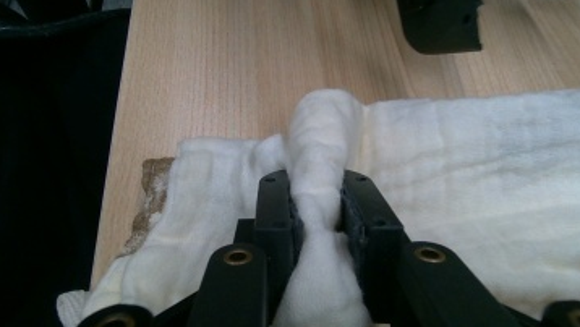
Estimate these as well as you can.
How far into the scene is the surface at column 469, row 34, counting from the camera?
Approx. 12.0 cm

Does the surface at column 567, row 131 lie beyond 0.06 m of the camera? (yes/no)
Yes

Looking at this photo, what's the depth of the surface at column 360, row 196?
Approx. 8.1 cm

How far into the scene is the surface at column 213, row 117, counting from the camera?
Approx. 13.4 cm

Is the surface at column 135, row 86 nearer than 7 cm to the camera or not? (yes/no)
No

